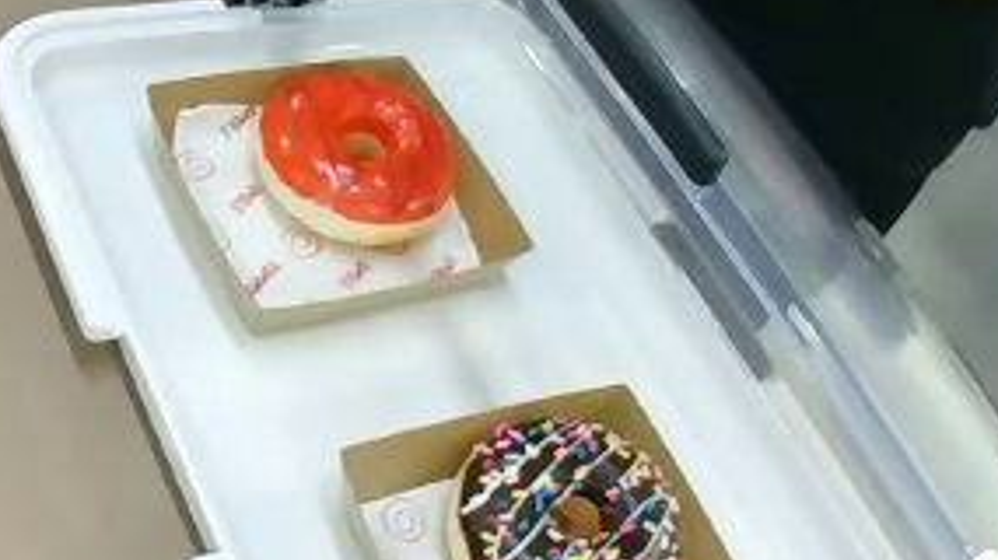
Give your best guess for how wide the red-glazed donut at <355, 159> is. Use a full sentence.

In reality, the red-glazed donut at <355, 159> is 89mm wide.

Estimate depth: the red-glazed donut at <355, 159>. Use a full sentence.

In this image, the depth of the red-glazed donut at <355, 159> is roughly 566mm.

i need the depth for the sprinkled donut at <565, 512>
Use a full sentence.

The distance between the lens and the sprinkled donut at <565, 512> is 474mm.

